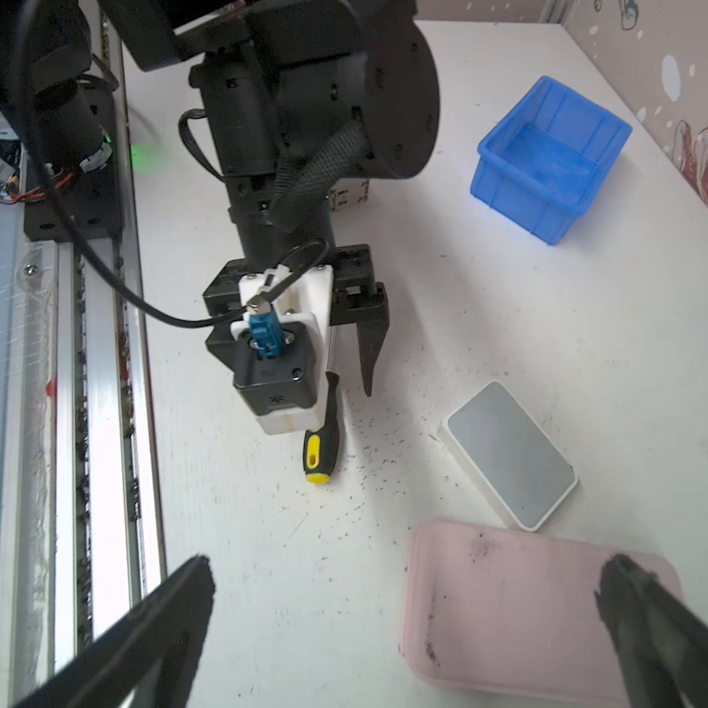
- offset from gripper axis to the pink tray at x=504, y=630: 61 mm right / 180 mm down
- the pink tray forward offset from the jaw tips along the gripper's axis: 94 mm
